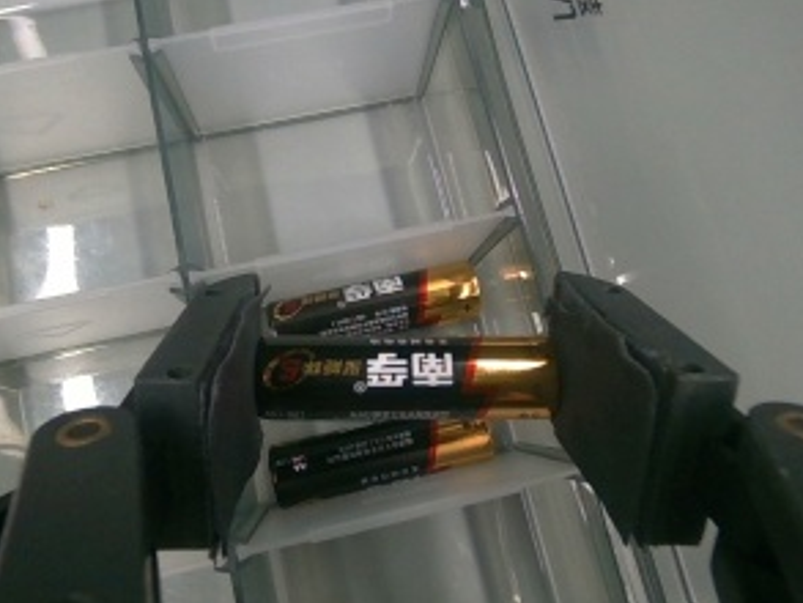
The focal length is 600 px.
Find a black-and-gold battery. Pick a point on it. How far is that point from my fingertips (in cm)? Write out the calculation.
Where the fingertips would meet: at (402, 314), depth ~ 11.2 cm
Black-and-gold battery: at (324, 464), depth ~ 12.8 cm
Forward = object depth - fingertip depth = 12.8 - 11.2 = 1.6 cm
Right of the fingertips ~ -1.5 cm
Down from the fingertips ~ 3.3 cm
Total distance = sqrt(forward**2 + right**2 + down**2) = sqrt(1.6**2 + (-1.5)**2 + 3.3**2) = 4.0 cm
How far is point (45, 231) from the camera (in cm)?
15.1
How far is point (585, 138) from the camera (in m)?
0.160
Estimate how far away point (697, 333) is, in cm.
15.1
